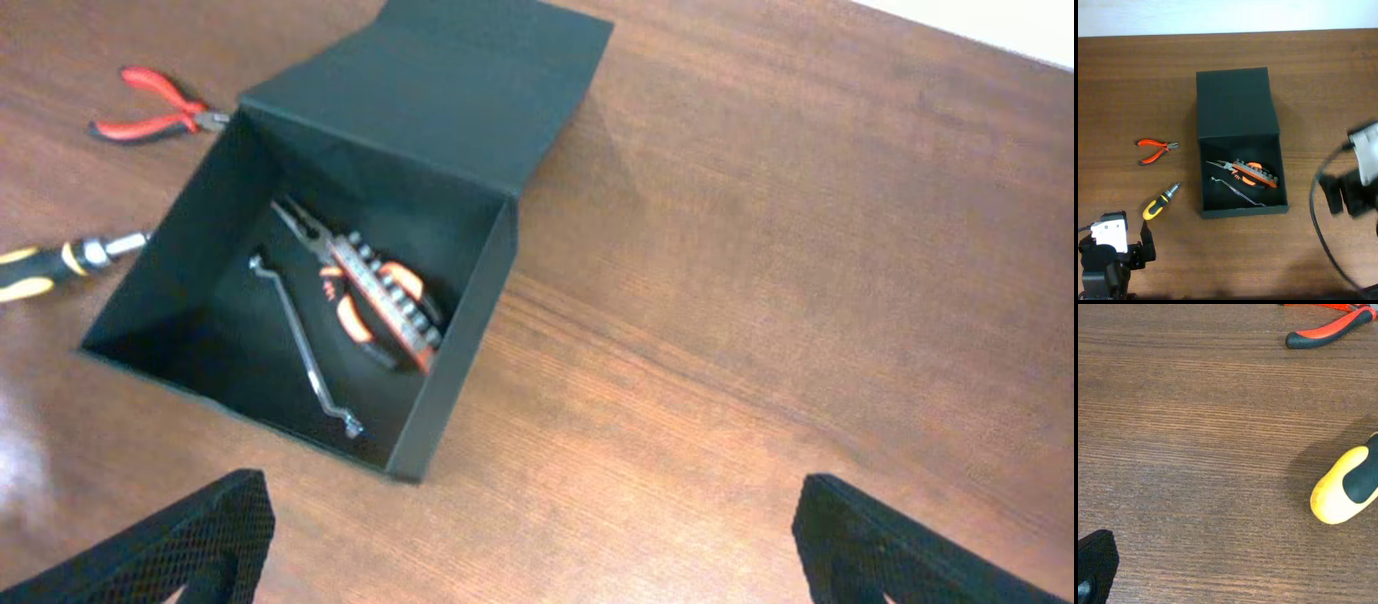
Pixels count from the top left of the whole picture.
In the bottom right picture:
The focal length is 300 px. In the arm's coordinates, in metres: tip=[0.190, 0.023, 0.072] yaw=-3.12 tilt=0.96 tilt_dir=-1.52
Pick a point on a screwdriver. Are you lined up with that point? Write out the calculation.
Screwdriver: pixel (1367, 464)
Where the gripper would land, going straight down: (1262, 571)
Error right in the image ≈ 0.059 m
Error up in the image ≈ 0.053 m
Image right, in the arm's axes = (cos(yaw), sin(yaw)) = (cos(-3.12), sin(-3.12)) = (-1.000, -0.022)
Image up, in the arm's axes = (-sin(yaw), cos(yaw)) = (0.022, -1.000)
Move = error right * image right + error up * image up = 0.059 * (-1.000, -0.022) + 0.053 * (0.022, -1.000) = (-0.058, -0.054) m
Target = tip + move = (0.190, 0.023) + (-0.058, -0.054) = (0.132, -0.031) m
Length of the move = sqrt((-0.058)^2 + (-0.054)^2) = 0.079 m
Lined up (within 0.02 m)? 0.079 >= 0.02, so no
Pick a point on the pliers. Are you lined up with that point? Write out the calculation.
Pliers: pixel (1337, 331)
Where the gripper would land, going straight down: (1262, 571)
Error right in the image ≈ 0.060 m
Error up in the image ≈ 0.179 m
Image right, in the arm's axes = (cos(yaw), sin(yaw)) = (cos(-3.12), sin(-3.12)) = (-1.000, -0.022)
Image up, in the arm's axes = (-sin(yaw), cos(yaw)) = (0.022, -1.000)
Move = error right * image right + error up * image up = 0.060 * (-1.000, -0.022) + 0.179 * (0.022, -1.000) = (-0.056, -0.180) m
Target = tip + move = (0.190, 0.023) + (-0.056, -0.180) = (0.134, -0.157) m
Length of the move = sqrt((-0.056)^2 + (-0.180)^2) = 0.189 m
Lined up (within 0.02 m)? 0.189 >= 0.02, so no
